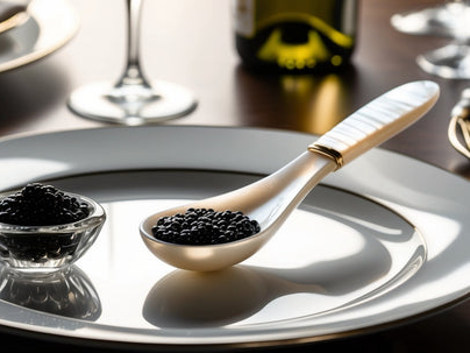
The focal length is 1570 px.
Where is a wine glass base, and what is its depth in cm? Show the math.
Position in the image: (132, 104)
Edges: (68, 104), (196, 104)
Size in pixels = 196 − 68 = 128 px
Physical size ≈ 7.0 cm
Depth = focal length × physical size ÷ size in pixels = 1570 × 7.0 ÷ 128 = 85.9 cm
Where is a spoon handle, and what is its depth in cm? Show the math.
Position in the image: (377, 121)
Edges: (318, 153), (438, 86)
Size in pixels = √((438 − 318)² + (153 − 86)²) = 137 px
Physical size ≈ 6.1 cm
Depth = focal length × physical size ÷ size in pixels = 1570 × 6.1 ÷ 137 = 69.9 cm
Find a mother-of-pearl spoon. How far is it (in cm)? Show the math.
Position in the image: (296, 178)
Edges: (168, 262), (435, 85)
Size in pixels = √((435 − 168)² + (262 − 85)²) = 320 px
Physical size ≈ 13.9 cm
Depth = focal length × physical size ÷ size in pixels = 1570 × 13.9 ÷ 320 = 68.2 cm
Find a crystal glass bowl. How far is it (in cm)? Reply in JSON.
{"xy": [35, 237], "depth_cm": 61.8}
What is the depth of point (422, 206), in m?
0.668
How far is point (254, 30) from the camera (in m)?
0.915
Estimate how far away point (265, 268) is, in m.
0.627
